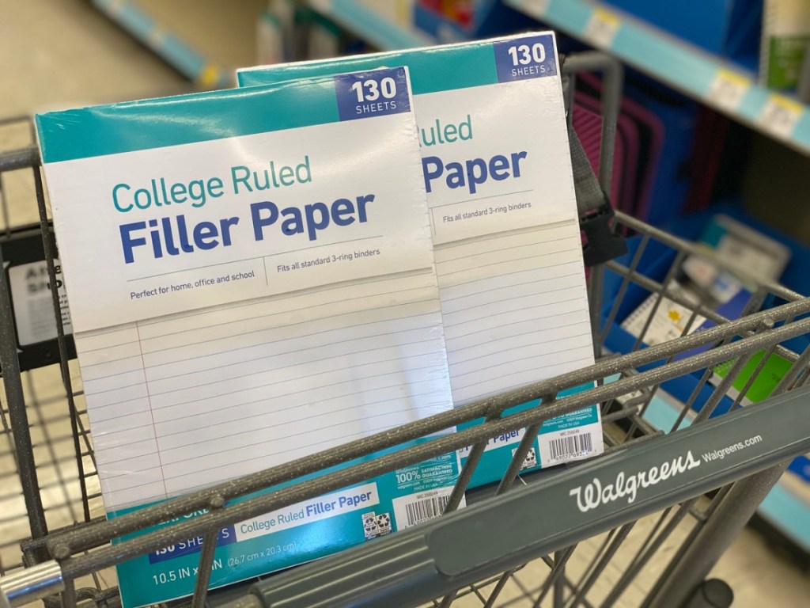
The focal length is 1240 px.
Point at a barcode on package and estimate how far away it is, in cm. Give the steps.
Position in the image: (420, 507)
Endpoints: (394, 517), (463, 501)
Span in the image = sqrt((463 - 394)^2 + (517 - 501)^2) = 71 px
Actual span: about 3.8 cm
Distance = focal length * actual span / span in the image = 1240 * 3.8 / 71 = 66.4 cm
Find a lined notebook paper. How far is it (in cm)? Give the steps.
Position in the image: (251, 298)
Endpoints: (224, 92), (284, 566)
Span in the image = sqrt((284 - 224)^2 + (566 - 92)^2) = 478 px
Actual span: about 24.2 cm
Distance = focal length * actual span / span in the image = 1240 * 24.2 / 478 = 62.8 cm
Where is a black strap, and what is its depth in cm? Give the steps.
Position in the image: (593, 209)
Endpoints: (572, 128), (606, 261)
Span in the image = sqrt((606 - 572)^2 + (261 - 128)^2) = 137 px
Actual span: about 8.4 cm
Distance = focal length * actual span / span in the image = 1240 * 8.4 / 137 = 76.0 cm
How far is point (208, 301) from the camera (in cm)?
62.4
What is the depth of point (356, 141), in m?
0.64
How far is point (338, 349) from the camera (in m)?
0.65
